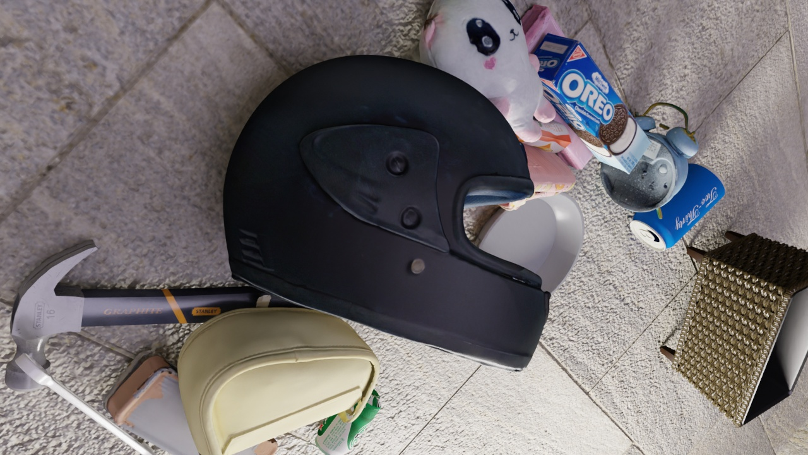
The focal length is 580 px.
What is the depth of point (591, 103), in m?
0.693
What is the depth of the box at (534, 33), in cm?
74.9
